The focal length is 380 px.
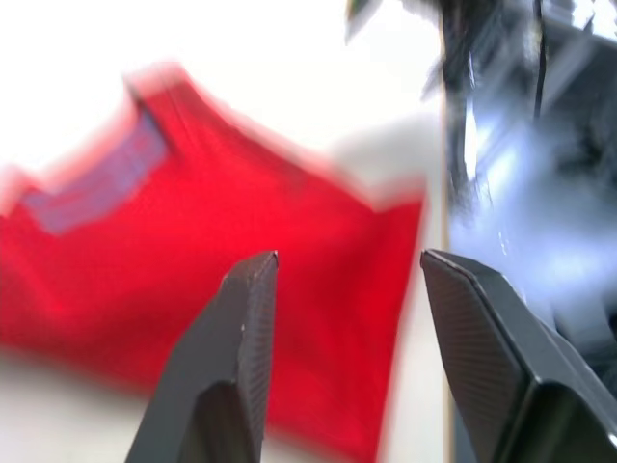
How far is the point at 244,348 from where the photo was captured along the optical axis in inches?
2.45

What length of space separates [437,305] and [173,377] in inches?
2.40

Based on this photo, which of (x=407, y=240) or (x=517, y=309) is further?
(x=407, y=240)

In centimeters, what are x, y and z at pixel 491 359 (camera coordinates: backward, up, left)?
(-6.3, -2.1, -3.0)

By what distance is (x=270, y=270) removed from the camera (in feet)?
0.292

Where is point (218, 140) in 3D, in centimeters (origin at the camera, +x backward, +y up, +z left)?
(-25.4, 6.0, 6.0)

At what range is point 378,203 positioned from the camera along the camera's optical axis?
258mm

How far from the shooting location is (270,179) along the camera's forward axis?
0.818 ft

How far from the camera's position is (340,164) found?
0.275 meters

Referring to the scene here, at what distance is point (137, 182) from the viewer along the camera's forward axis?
21.9 cm

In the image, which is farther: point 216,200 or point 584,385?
point 216,200

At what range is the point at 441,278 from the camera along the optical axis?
86 millimetres

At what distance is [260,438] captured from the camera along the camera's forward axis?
69 mm

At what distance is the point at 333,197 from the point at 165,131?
11.7 centimetres

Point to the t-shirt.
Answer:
[221, 261]

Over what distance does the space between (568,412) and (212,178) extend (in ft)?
0.702

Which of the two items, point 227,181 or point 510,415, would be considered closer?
point 510,415
